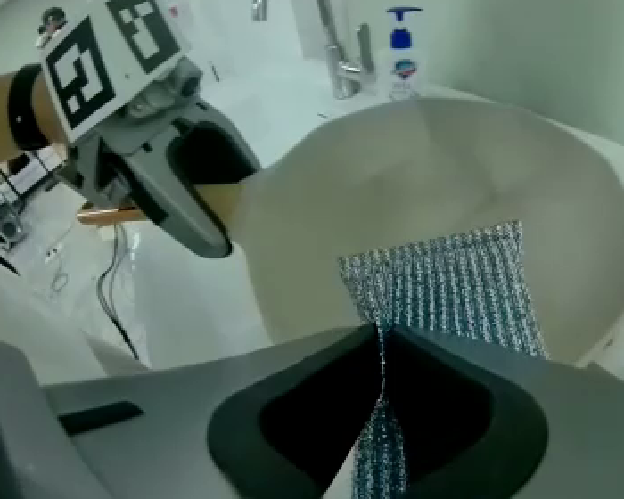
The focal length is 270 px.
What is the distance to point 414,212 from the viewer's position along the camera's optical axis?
0.903 ft

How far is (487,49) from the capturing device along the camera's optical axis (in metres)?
0.33

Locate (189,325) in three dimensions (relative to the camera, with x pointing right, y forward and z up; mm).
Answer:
(-133, 297, -83)

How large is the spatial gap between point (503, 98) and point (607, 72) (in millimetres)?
198

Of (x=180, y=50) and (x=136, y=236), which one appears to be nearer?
(x=180, y=50)

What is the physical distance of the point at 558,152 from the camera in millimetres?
178

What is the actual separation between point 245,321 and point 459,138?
306 millimetres

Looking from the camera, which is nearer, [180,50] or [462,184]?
[180,50]

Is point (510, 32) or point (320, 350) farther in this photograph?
point (510, 32)

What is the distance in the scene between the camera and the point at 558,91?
268mm

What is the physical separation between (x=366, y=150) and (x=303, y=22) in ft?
1.78

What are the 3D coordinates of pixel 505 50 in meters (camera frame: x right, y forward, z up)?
(0.318, 0.302, 0.340)

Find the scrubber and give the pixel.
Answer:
(443, 291)

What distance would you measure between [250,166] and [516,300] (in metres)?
0.24

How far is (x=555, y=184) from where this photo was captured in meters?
0.18

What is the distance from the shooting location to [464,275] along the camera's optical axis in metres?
0.11

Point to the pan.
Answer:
[425,202]

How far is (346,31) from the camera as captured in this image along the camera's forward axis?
0.60 m

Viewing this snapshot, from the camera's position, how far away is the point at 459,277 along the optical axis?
11.3 cm
